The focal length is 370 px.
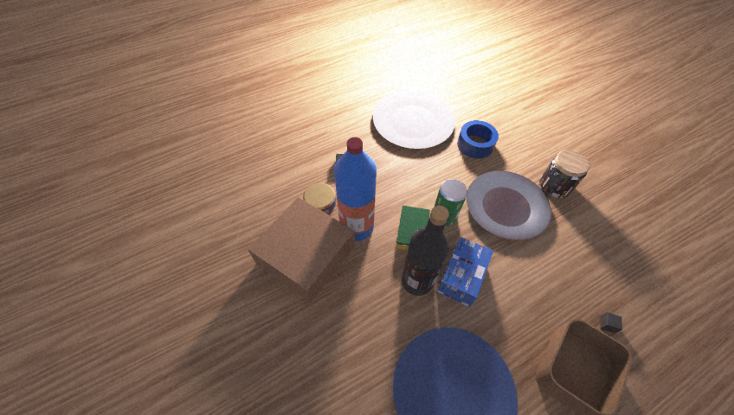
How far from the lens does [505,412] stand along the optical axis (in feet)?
2.318

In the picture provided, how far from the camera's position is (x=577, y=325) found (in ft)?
2.527

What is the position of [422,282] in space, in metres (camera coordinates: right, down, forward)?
(0.119, 0.159, 0.777)

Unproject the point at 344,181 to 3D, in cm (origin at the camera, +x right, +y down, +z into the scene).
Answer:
(-4.4, -5.3, 72.8)

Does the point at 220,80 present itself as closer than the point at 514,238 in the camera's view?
No

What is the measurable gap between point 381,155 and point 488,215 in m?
0.350

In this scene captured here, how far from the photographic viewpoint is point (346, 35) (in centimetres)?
140.8

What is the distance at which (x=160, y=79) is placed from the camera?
1.257 meters

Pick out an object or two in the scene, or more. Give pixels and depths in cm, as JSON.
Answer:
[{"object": "bottle", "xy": [426, 253], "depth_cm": 68.2}, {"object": "jar", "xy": [564, 174], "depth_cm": 92.8}, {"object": "sponge", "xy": [410, 224], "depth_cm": 91.2}]

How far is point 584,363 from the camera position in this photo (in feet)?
2.519

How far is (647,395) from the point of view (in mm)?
739

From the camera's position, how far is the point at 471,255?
83.3cm

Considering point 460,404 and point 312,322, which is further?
point 312,322

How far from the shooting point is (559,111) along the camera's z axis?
46.81 inches

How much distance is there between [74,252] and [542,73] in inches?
59.80

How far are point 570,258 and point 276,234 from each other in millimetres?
718

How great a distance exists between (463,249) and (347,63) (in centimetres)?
82.9

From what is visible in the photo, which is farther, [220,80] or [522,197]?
[220,80]
